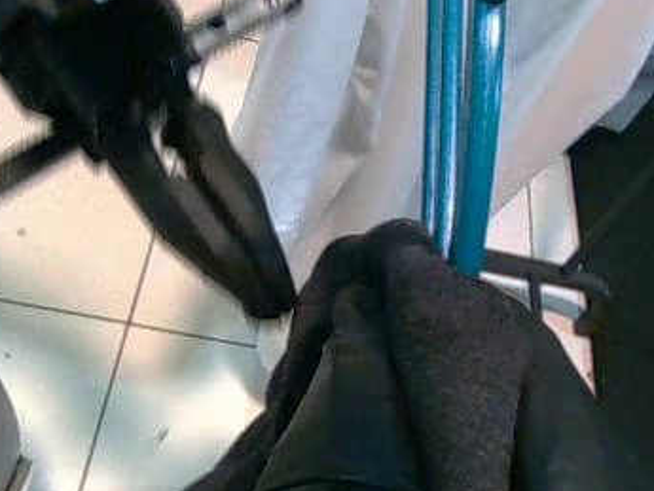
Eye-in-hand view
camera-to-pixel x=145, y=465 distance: 0.897 m
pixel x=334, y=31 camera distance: 0.456 m
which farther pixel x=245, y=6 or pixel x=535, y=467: pixel x=245, y=6
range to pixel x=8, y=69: 0.234 m
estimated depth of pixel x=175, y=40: 0.244 m
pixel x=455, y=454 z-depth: 0.069 m
